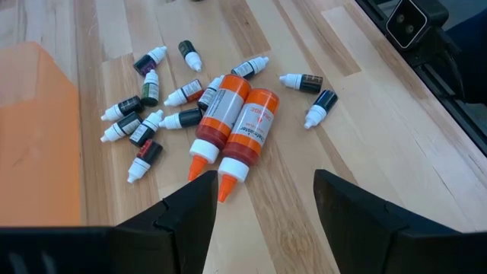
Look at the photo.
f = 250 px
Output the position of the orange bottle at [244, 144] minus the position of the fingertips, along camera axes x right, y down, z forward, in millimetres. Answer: (-11, -14, 122)
